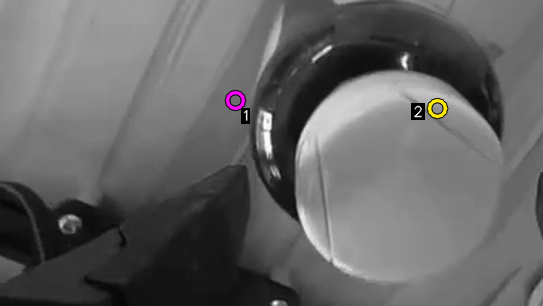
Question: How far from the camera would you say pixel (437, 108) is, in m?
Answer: Around 0.094m

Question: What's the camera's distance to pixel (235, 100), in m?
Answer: Around 0.240m

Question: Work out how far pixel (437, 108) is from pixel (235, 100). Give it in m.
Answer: Around 0.155m

